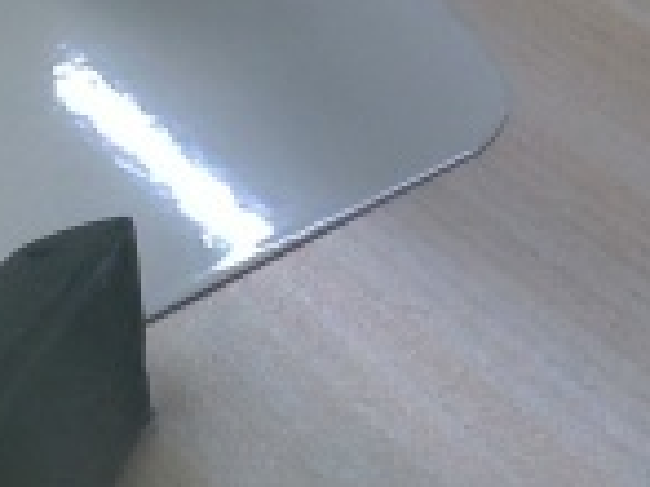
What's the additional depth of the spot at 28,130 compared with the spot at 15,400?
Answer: 2.4 inches.
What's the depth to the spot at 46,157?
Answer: The depth is 4.8 inches.
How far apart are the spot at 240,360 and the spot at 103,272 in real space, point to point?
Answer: Best guess: 1.3 inches.
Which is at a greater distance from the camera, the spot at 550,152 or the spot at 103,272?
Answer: The spot at 550,152, I'd say.
